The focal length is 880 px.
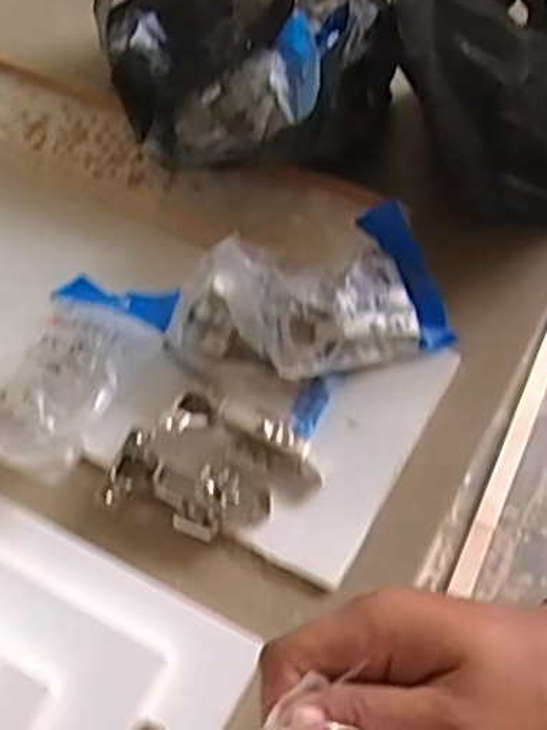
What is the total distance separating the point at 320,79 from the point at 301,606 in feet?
1.433

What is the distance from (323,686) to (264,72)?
0.613 m

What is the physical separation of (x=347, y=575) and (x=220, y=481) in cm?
11.0

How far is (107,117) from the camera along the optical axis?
885 millimetres

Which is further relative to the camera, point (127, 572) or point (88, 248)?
point (88, 248)

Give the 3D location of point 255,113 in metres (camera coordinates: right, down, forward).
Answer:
(-0.016, -0.231, 0.784)

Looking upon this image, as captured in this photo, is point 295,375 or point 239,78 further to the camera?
point 239,78

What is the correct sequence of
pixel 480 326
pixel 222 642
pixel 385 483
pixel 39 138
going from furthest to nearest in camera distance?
1. pixel 39 138
2. pixel 480 326
3. pixel 385 483
4. pixel 222 642

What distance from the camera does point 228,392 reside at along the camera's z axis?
68.8 cm

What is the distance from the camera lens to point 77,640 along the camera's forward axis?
0.560 metres

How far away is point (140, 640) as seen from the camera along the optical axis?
566mm

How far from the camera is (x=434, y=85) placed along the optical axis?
757 millimetres

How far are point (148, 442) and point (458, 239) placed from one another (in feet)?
1.073

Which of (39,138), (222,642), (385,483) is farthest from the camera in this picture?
(39,138)

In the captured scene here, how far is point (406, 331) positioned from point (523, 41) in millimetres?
257

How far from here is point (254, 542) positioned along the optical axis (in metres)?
0.627

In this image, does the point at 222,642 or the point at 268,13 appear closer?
the point at 222,642

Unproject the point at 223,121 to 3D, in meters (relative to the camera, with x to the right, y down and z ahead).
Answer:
(-0.046, -0.226, 0.796)

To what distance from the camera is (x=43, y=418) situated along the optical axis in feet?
2.164

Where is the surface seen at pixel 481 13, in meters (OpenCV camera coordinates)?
(0.174, -0.292, 0.700)

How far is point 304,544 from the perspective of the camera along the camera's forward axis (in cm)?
62.0

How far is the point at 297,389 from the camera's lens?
0.683m

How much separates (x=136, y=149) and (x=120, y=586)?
17.17 inches
